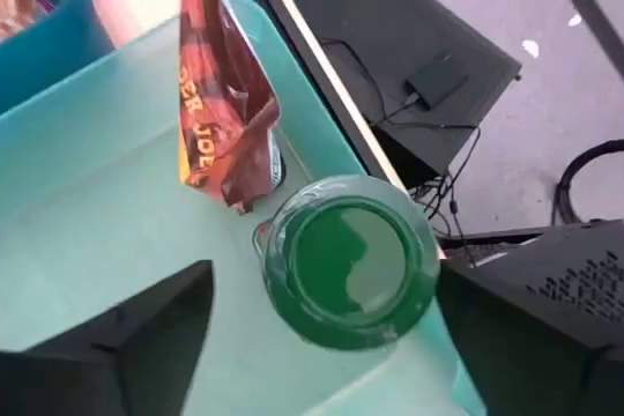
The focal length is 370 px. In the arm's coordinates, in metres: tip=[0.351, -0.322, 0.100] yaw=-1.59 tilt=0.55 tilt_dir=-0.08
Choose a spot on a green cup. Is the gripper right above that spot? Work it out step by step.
Green cup: pixel (354, 275)
Spot straight below the gripper: (324, 275)
Gap right in the picture ≈ 0.005 m
Gap up in the picture ≈ -0.001 m
Picture right, in the arm's axes = (cos(yaw), sin(yaw)) = (cos(-1.59), sin(-1.59)) = (-0.019, -1.000)
Picture up, in the arm's axes = (-sin(yaw), cos(yaw)) = (1.000, -0.019)
Move = gap right × picture right + gap up × picture up = 0.005 × (-0.019, -1.000) + (-0.001) × (1.000, -0.019) = (-0.001, -0.005) m
Target = tip + move = (0.351, -0.322) + (-0.001, -0.005) = (0.350, -0.327) m
Length of the move = √((-0.001)² + (-0.005)²) = 0.005 m
Lined up (within 0.02 m)? 0.005 < 0.02, so yes
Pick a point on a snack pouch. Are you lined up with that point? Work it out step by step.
Snack pouch: pixel (218, 110)
Spot straight below the gripper: (324, 275)
Gap right in the picture ≈ -0.029 m
Gap up in the picture ≈ 0.037 m
Picture right, in the arm's axes = (cos(yaw), sin(yaw)) = (cos(-1.59), sin(-1.59)) = (-0.019, -1.000)
Picture up, in the arm's axes = (-sin(yaw), cos(yaw)) = (1.000, -0.019)
Move = gap right × picture right + gap up × picture up = -0.029 × (-0.019, -1.000) + 0.037 × (1.000, -0.019) = (0.038, 0.028) m
Target = tip + move = (0.351, -0.322) + (0.038, 0.028) = (0.389, -0.294) m
Length of the move = √(0.038² + 0.028²) = 0.047 m
Lined up (within 0.02 m)? 0.047 ≥ 0.02, so no
